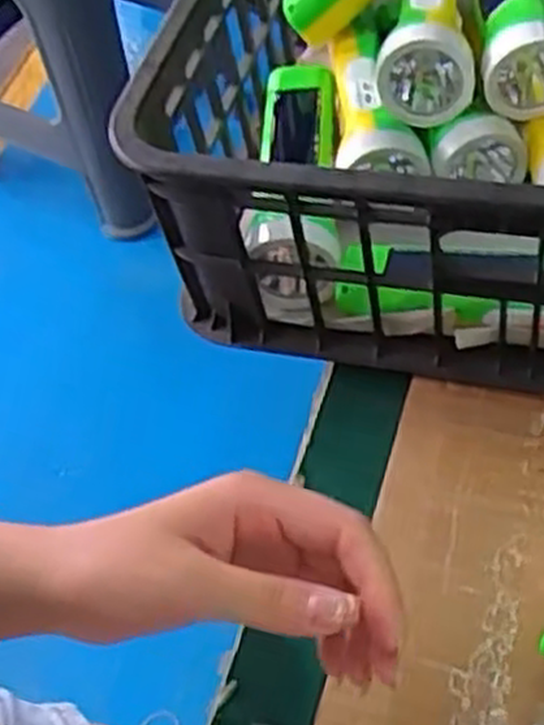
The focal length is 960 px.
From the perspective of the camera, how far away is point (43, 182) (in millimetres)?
1582

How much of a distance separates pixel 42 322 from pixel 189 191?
1182mm

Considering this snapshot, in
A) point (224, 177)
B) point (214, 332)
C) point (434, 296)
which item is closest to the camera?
point (224, 177)

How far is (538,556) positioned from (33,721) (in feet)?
1.021

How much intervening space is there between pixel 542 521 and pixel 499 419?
0.060 m

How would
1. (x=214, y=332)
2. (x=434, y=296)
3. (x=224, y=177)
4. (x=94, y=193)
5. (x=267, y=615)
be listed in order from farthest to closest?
(x=94, y=193) → (x=214, y=332) → (x=434, y=296) → (x=224, y=177) → (x=267, y=615)

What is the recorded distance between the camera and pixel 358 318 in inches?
19.60

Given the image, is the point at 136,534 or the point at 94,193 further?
the point at 94,193

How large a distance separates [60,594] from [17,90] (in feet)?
5.771

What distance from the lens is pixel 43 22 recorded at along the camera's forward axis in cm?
136.9

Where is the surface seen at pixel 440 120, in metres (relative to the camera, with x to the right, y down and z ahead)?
(0.094, -0.134, 0.538)

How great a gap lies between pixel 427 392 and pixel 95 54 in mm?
1038

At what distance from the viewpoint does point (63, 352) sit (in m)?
1.567

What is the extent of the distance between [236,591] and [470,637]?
0.138 m

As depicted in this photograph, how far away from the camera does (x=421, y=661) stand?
0.417 m

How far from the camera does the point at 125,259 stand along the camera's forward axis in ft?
5.165

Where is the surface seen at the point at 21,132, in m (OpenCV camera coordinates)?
(-0.383, -0.353, 1.549)

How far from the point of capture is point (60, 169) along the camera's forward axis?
156.3 centimetres

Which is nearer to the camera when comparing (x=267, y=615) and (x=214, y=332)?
(x=267, y=615)

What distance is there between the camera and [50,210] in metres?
1.589

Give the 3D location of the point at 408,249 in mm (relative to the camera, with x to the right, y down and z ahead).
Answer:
(72, -60, 509)

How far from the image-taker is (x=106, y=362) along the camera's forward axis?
5.100 ft
